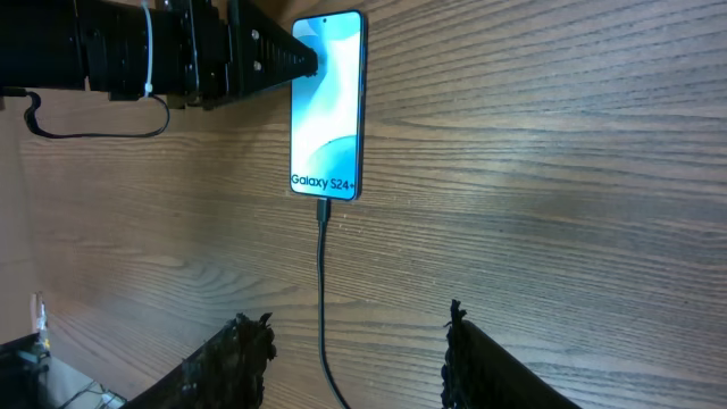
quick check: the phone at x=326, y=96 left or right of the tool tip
Left
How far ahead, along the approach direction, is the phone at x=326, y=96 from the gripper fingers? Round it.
26cm
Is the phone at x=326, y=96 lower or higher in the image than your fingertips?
Higher
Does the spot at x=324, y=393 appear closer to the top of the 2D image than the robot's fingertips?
No
